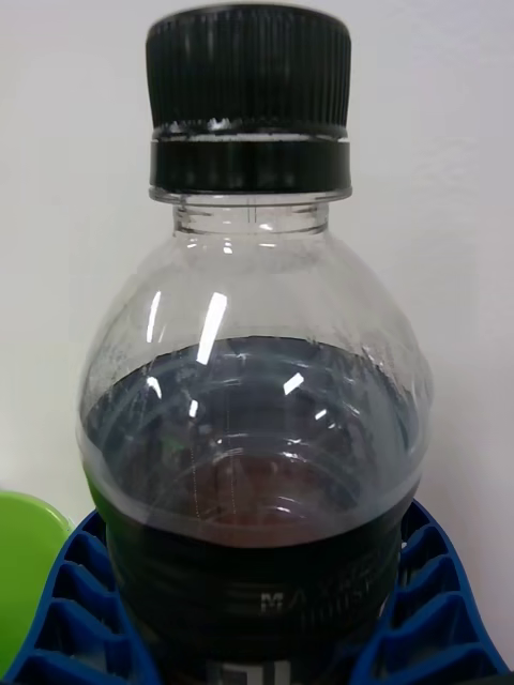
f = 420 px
Of the spot at 133,122 and the spot at 42,436, the one sitting further away is the spot at 42,436.
Along the camera's viewing axis, the spot at 45,84 is 23.9 centimeters out.
The spot at 133,122 and the spot at 42,436 are 24.6 centimeters apart.
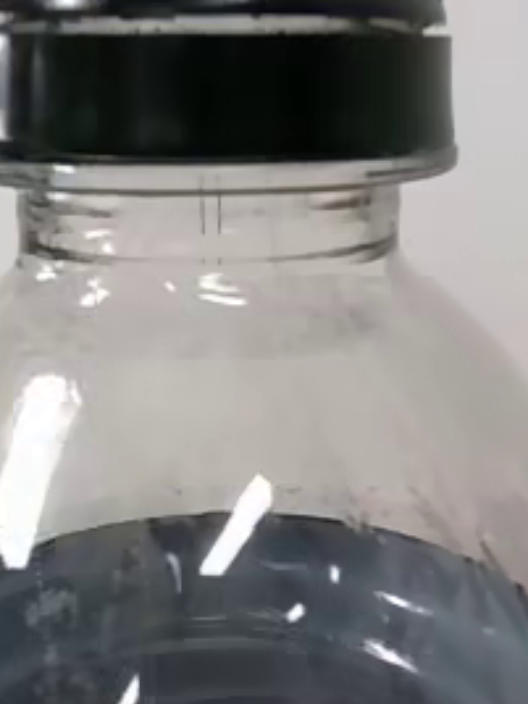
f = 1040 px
Along the camera's viewing axis, the spot at 476,174 is 41.5 centimeters out.
The spot at 503,98 and the spot at 497,93 are 0.3 centimeters apart.
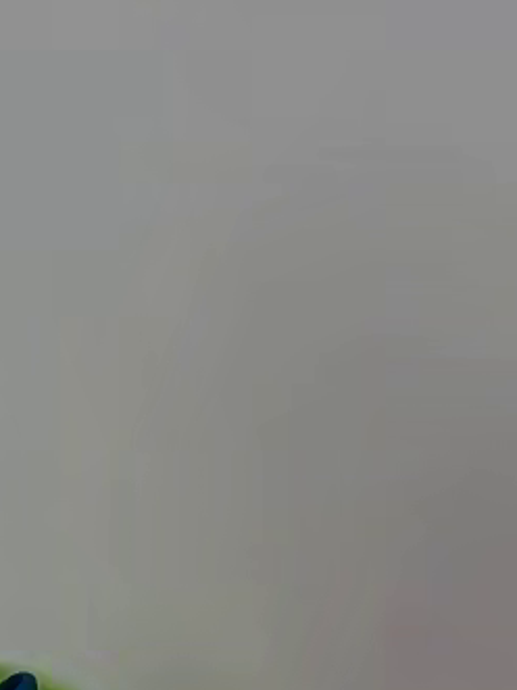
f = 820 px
Along the camera's viewing axis, the spot at 515,244 is 25.9 centimeters out.
The spot at 515,244 and the spot at 334,653 are 18.3 centimeters apart.
